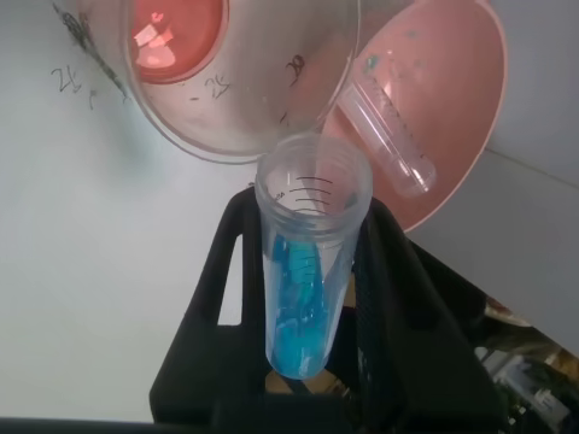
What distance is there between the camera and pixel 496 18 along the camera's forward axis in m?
0.219

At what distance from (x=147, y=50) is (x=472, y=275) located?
25.34 inches

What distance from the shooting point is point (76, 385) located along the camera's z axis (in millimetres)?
284

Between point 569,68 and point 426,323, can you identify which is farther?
point 569,68

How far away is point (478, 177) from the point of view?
477mm

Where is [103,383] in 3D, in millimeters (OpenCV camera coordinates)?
(-146, 131, 298)

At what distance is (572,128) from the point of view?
0.325 metres

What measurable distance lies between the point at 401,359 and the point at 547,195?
0.410m

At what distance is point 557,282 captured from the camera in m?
0.491

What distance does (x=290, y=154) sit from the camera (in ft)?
0.399

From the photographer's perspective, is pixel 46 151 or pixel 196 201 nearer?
pixel 46 151

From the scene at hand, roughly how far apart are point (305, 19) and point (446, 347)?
0.219m

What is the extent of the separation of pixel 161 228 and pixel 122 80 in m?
0.097

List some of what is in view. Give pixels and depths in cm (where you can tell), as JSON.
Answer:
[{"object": "empty clear tube", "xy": [396, 134]}, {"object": "container", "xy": [235, 84], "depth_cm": 23.5}]

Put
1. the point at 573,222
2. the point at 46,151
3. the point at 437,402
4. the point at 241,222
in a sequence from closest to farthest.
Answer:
the point at 437,402 → the point at 241,222 → the point at 46,151 → the point at 573,222

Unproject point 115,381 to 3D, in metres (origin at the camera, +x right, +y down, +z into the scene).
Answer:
(-0.139, 0.132, 0.305)

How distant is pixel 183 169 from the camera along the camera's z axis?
0.800 feet

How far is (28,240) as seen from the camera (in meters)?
0.212
